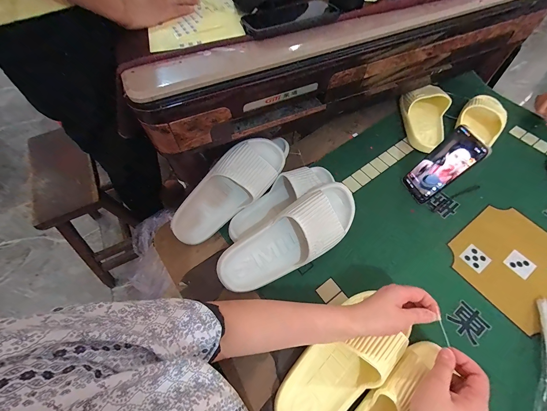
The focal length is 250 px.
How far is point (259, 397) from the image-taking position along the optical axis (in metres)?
0.392

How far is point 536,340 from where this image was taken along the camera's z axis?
1.392 ft

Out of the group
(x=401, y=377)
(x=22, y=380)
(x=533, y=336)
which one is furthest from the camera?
(x=533, y=336)

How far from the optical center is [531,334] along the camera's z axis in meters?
0.430

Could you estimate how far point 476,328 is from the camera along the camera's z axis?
44.0 cm

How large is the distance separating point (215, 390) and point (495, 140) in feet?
2.674

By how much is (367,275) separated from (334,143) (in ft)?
1.152

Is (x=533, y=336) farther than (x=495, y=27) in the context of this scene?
No

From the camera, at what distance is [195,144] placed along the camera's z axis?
464mm

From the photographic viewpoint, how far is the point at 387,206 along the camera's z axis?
0.568m

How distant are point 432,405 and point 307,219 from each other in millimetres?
287

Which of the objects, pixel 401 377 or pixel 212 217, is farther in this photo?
pixel 212 217

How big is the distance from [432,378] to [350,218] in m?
0.267

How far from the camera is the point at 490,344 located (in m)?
0.426

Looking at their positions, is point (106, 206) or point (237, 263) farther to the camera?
point (106, 206)

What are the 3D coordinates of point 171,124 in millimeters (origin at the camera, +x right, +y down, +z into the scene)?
(-164, -130, 405)

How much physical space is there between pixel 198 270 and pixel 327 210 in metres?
0.282

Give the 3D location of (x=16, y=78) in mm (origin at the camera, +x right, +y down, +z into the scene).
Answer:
(-326, -161, 319)

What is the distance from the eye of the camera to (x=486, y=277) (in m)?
0.483

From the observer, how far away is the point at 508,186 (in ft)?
1.919

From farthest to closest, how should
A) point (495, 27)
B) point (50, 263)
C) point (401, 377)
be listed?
point (50, 263) > point (495, 27) > point (401, 377)

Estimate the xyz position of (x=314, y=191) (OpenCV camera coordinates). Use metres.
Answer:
(0.080, -0.027, 0.494)

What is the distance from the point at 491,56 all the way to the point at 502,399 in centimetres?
84.8
